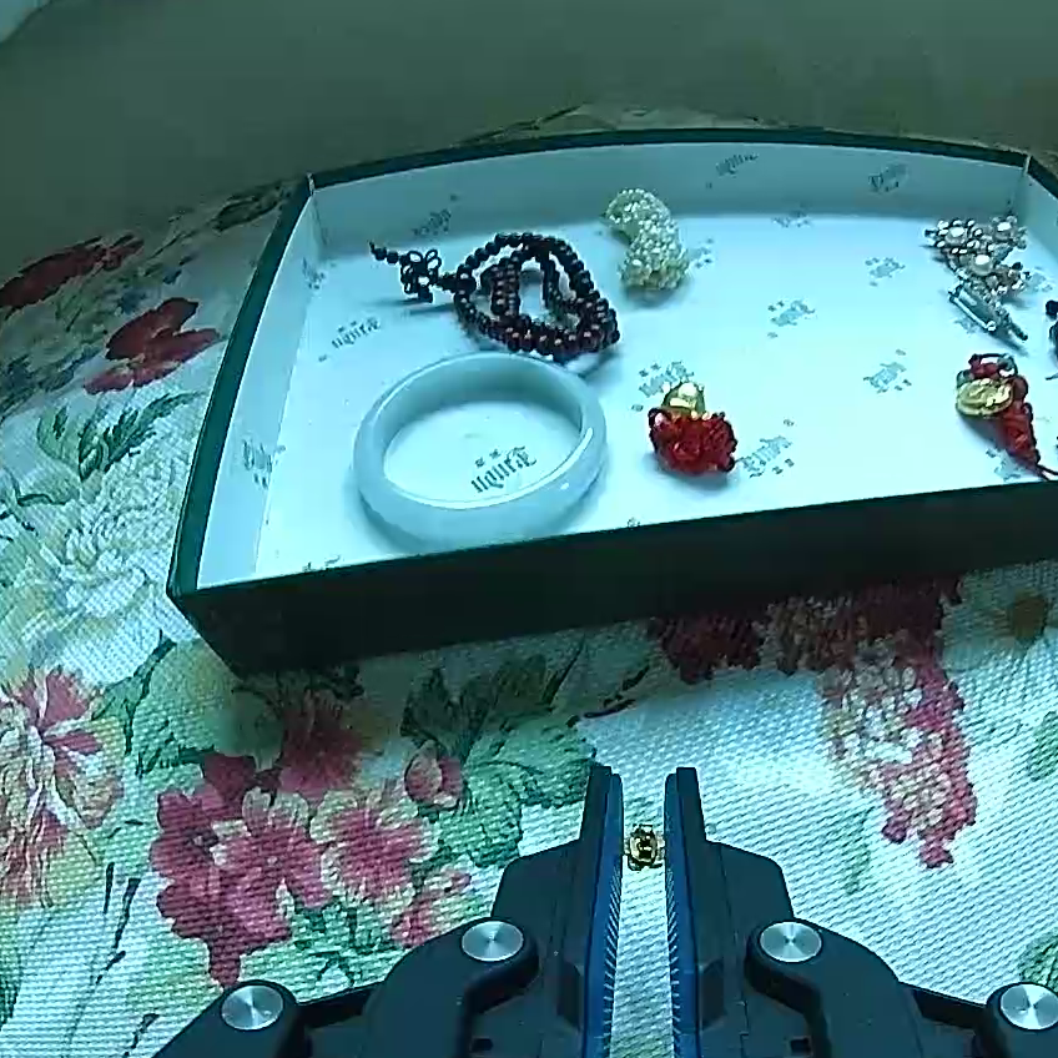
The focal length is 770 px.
Input: Sweeping a sheet leftward across the whole view, which ends up covered last: the brooch or the red knot charm?
[A] the red knot charm
[B] the brooch
Output: A
Input: A person faces the camera. To push the brooch toward the red knot charm, which way should they slide it, their left or right?
[A] left
[B] right
Output: B
Input: Cutting away the image from the top down, is the brooch gone before the red knot charm?
[A] yes
[B] no
Output: A
